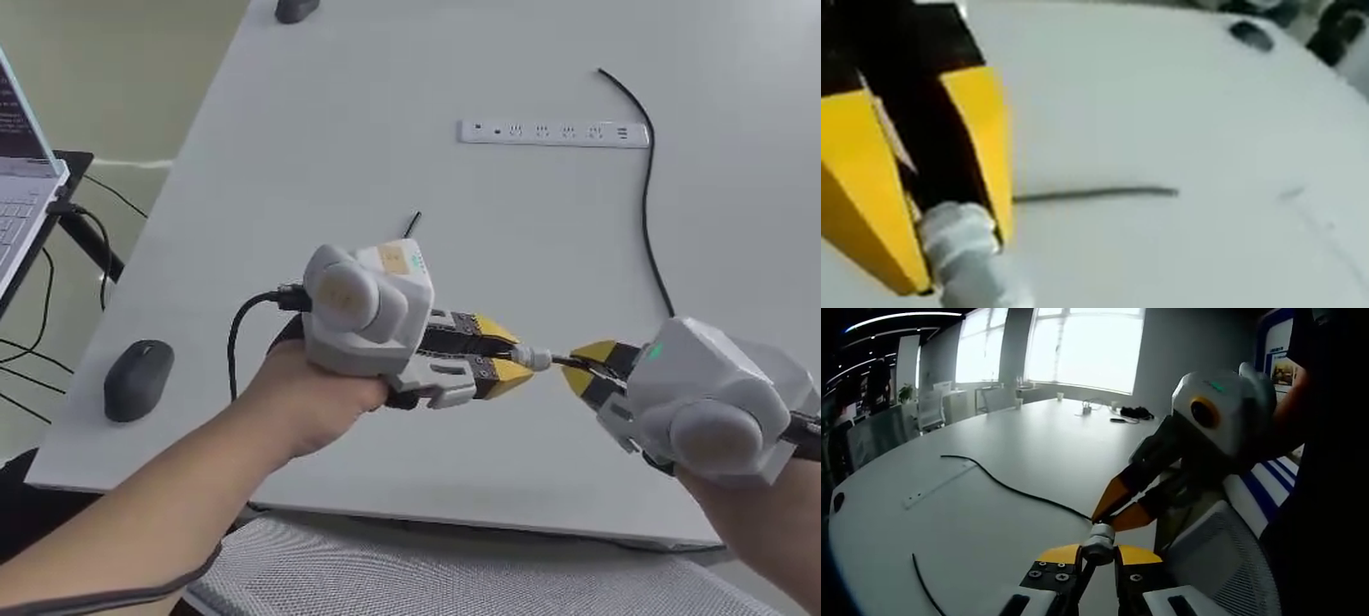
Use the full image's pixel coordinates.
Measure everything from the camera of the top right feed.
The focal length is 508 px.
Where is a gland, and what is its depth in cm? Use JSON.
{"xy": [970, 261], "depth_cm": 11.5}
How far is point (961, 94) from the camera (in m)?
0.130
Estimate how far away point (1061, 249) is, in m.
0.379
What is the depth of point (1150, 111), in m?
0.581
